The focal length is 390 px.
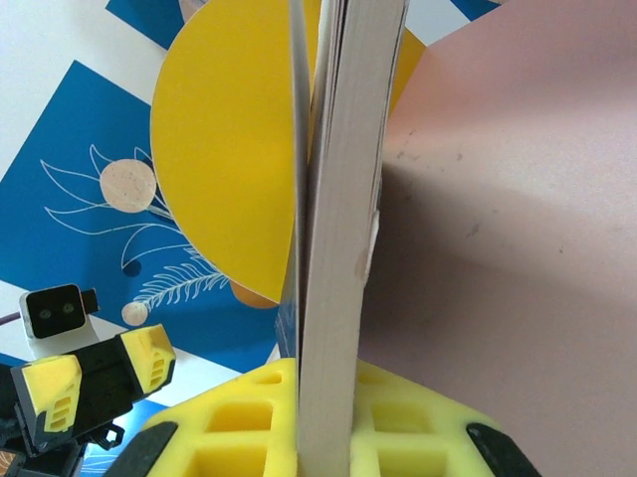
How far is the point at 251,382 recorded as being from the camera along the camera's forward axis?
0.078 m

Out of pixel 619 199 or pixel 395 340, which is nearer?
pixel 619 199

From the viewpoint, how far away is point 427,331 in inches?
5.54

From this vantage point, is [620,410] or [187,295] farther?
[187,295]

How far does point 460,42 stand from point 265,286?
0.181 metres

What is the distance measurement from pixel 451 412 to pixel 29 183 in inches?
32.89

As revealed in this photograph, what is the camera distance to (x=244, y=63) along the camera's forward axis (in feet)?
0.732

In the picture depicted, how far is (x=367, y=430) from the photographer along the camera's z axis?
6.1 cm

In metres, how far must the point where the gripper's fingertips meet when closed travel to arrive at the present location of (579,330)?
0.065

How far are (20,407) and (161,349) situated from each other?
0.119 metres

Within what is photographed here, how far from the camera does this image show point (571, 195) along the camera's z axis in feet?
0.381

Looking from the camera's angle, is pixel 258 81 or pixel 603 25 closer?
pixel 603 25

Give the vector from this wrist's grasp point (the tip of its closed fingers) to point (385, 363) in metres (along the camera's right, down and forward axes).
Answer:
(0.025, 0.015, 0.057)

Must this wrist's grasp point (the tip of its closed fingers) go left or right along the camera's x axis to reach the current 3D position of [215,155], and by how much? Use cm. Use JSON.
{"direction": "left", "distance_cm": 5.9}

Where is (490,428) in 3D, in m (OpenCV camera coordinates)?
(0.027, 0.030, 0.061)

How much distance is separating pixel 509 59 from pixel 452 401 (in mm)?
164

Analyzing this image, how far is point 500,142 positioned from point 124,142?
2.442 feet

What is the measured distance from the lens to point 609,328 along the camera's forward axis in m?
0.092

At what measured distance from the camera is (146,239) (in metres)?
0.776

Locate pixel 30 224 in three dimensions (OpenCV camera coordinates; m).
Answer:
(-0.519, -0.026, 0.702)

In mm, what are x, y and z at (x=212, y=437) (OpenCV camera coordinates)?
(-16, 30, 59)

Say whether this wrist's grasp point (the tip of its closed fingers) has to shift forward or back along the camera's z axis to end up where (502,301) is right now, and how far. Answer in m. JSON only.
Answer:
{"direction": "forward", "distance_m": 0.026}

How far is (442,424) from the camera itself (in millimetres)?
66

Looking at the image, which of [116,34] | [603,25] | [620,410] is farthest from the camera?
[116,34]

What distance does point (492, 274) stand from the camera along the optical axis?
12.8 centimetres

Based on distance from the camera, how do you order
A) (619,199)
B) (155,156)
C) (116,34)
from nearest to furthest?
(619,199) < (155,156) < (116,34)

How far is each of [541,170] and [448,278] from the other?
0.048 metres
